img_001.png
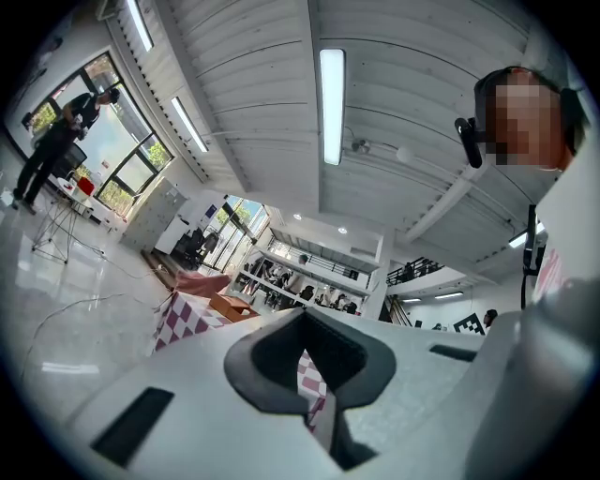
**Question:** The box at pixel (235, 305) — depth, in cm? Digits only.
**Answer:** 75

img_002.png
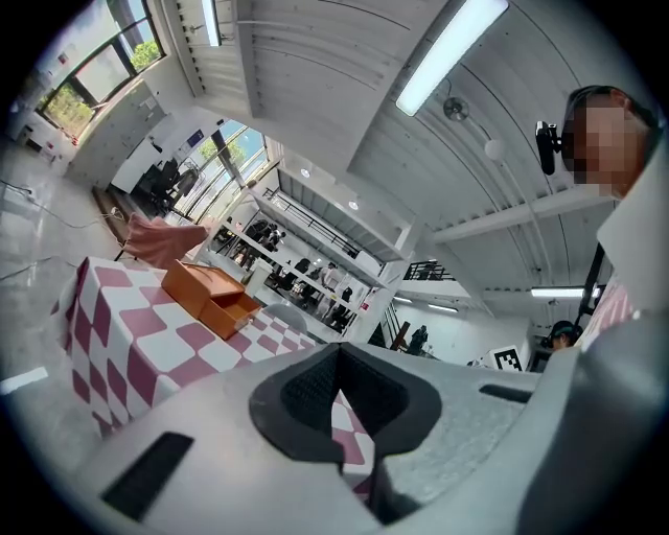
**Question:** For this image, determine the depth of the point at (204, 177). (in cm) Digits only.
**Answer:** 376

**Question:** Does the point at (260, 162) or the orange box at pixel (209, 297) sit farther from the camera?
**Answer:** point at (260, 162)

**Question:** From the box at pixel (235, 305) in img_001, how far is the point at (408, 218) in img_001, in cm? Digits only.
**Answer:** 284

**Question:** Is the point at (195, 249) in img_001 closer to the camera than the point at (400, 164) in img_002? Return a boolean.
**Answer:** false

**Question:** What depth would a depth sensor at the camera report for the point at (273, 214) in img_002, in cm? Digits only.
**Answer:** 182

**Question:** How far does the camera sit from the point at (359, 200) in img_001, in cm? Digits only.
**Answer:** 240

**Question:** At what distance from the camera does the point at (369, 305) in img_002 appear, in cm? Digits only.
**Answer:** 206

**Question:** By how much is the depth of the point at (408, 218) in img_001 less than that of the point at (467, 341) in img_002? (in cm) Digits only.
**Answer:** 134

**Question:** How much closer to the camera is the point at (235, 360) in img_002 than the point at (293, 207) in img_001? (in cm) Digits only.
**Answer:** 288

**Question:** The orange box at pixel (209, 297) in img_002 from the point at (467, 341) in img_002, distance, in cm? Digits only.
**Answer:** 566

